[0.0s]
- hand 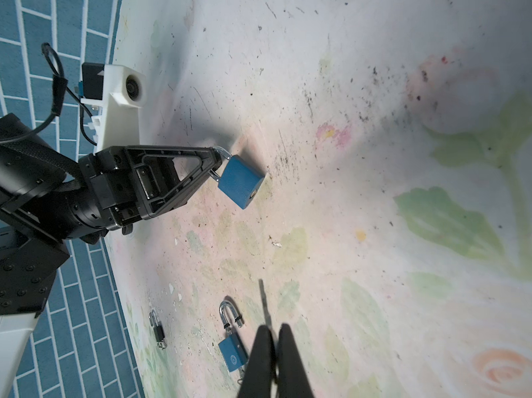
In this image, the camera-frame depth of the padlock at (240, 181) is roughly 0.214 m.
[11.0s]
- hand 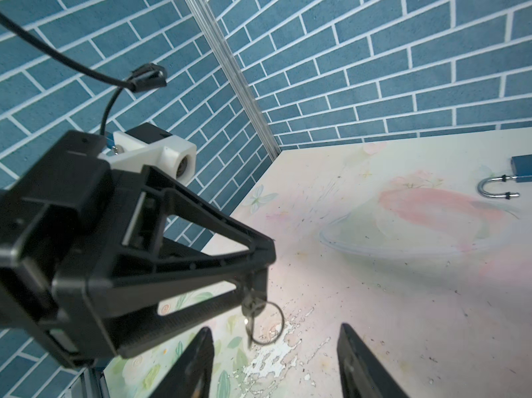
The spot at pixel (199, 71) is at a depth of 0.619 m.
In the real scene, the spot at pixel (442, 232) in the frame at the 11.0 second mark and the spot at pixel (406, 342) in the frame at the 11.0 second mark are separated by 0.159 m, point to point.
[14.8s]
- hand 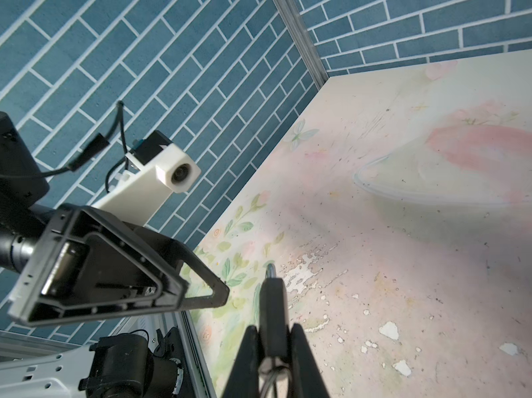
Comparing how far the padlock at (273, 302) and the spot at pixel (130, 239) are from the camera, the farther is the spot at pixel (130, 239).
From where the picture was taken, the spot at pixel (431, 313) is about 0.245 m away.
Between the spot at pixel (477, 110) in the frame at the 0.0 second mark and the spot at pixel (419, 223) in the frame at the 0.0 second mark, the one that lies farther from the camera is the spot at pixel (419, 223) in the frame at the 0.0 second mark.
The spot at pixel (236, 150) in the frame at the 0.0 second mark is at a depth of 0.239 m.
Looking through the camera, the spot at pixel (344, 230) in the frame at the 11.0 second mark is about 0.404 m away.
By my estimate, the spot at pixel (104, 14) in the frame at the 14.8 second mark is 0.458 m from the camera.
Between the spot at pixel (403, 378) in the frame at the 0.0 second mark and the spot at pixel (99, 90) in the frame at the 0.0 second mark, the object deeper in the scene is the spot at pixel (99, 90) in the frame at the 0.0 second mark.
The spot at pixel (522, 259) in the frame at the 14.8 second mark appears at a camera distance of 0.224 m.
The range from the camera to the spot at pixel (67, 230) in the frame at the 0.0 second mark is 0.233 m.
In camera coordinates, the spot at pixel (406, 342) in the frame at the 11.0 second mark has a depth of 0.249 m.
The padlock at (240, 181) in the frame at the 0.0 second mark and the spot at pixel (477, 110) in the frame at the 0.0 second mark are 0.166 m apart.
